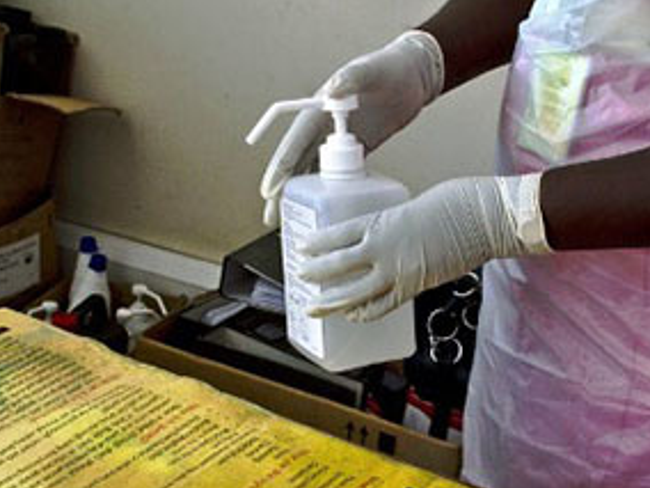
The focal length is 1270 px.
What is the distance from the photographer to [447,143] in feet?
7.55

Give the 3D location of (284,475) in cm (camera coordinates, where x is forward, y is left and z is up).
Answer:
(93, 3, -17)

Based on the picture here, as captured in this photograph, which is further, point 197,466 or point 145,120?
point 145,120

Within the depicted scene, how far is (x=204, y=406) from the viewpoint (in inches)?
40.4

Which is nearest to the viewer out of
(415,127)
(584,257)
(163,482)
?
(163,482)

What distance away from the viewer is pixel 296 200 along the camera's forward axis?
0.99 m

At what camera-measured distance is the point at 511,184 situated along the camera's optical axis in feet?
3.36

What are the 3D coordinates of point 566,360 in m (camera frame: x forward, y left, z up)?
(1.12, -0.21, -0.10)

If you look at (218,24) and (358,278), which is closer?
(358,278)

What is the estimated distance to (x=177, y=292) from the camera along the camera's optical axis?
272 cm

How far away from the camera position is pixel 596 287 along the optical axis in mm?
1083

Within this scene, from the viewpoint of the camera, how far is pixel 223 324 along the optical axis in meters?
2.09

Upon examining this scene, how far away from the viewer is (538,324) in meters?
1.14

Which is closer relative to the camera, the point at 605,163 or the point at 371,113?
the point at 605,163

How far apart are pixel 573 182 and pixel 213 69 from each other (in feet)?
5.35

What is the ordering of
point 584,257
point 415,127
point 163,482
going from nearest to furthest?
point 163,482 < point 584,257 < point 415,127

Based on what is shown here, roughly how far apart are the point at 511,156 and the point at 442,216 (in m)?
0.20

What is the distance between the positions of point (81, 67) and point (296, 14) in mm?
555

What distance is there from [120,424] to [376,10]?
1.46 metres

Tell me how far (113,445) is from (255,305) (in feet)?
3.74

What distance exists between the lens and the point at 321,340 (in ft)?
3.34

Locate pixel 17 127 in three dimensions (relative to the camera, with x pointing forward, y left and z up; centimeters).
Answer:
(256, 62, 24)

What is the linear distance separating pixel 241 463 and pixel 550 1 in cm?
48
